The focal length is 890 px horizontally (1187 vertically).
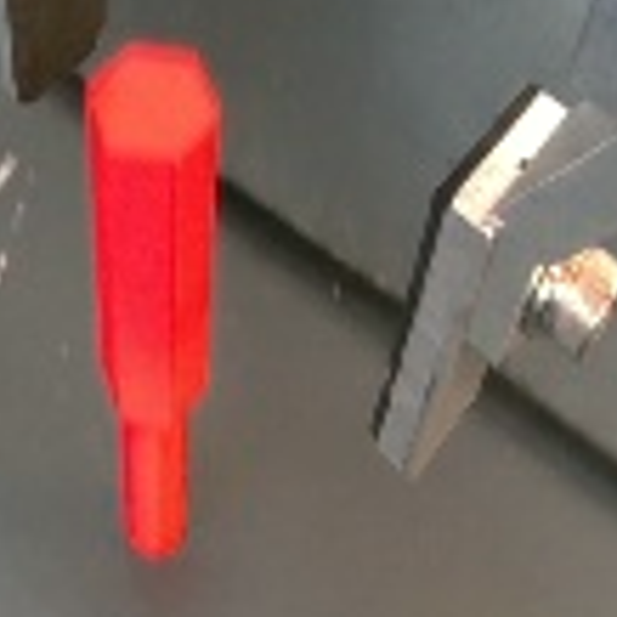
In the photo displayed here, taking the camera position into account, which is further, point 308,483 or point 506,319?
point 308,483

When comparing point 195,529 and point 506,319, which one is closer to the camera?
point 506,319

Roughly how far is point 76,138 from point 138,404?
136 mm

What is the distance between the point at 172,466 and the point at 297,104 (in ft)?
0.347

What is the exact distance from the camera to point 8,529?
213 mm

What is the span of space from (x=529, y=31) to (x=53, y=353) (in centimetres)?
14.3

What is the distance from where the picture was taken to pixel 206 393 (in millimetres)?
243

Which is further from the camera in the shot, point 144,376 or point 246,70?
point 246,70

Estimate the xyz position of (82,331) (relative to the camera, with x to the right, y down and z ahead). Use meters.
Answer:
(-0.065, 0.005, 0.248)

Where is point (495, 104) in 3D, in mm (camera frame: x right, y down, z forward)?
(49, -40, 251)

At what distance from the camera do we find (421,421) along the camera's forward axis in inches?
5.27

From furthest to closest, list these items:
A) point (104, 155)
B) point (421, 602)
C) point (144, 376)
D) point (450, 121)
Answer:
point (450, 121), point (421, 602), point (144, 376), point (104, 155)

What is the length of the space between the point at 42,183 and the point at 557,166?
203mm

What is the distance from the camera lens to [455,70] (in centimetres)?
25.5

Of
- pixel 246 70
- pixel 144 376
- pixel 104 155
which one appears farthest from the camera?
pixel 246 70

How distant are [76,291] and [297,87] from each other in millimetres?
79

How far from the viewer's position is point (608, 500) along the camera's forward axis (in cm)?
24.2

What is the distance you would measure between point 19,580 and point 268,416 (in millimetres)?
74

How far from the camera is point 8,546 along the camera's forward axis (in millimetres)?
211

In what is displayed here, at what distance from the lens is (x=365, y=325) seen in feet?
0.861

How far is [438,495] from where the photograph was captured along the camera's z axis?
9.29 inches

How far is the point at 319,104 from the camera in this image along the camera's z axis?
0.267 meters

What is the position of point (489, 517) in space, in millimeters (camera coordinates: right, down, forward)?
(45, 40, 235)
